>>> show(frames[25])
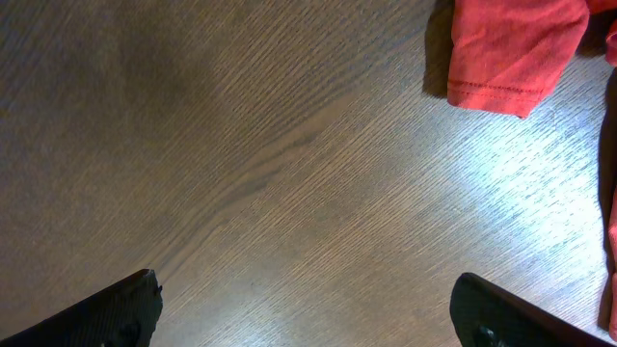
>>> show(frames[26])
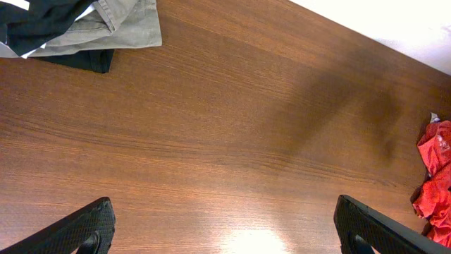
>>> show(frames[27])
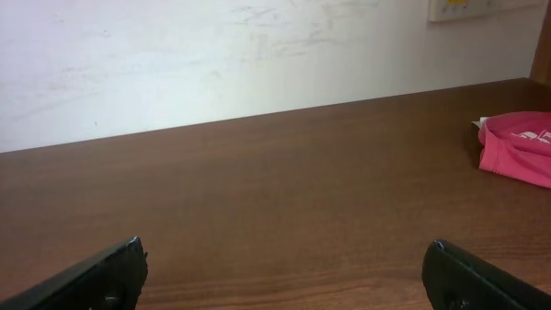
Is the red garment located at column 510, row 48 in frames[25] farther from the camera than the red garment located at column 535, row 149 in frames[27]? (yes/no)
No

